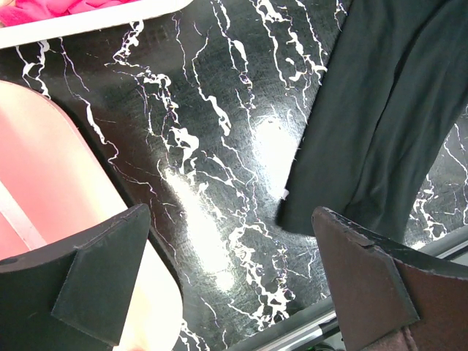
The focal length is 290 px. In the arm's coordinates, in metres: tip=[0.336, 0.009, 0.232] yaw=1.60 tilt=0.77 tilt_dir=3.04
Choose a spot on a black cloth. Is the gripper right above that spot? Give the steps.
Black cloth: at (392, 95)
Going straight down, the gripper lands at: (211, 174)
Offset right in the picture ≈ 0.238 m
Offset up in the picture ≈ 0.107 m
Picture right, in the arm's axes = (cos(yaw), sin(yaw)) = (cos(1.60), sin(1.60)) = (-0.029, 1.000)
Picture up, in the arm's axes = (-sin(yaw), cos(yaw)) = (-1.000, -0.029)
Move = offset right × picture right + offset up × picture up = 0.238 × (-0.029, 1.000) + 0.107 × (-1.000, -0.029) = (-0.114, 0.235) m
Goal = tip + move = (0.336, 0.009) + (-0.114, 0.235) = (0.222, 0.244) m
Length of the move = √((-0.114)² + 0.235²) = 0.261 m
Lined up (within 0.02 m)? 0.261 ≥ 0.02, so no
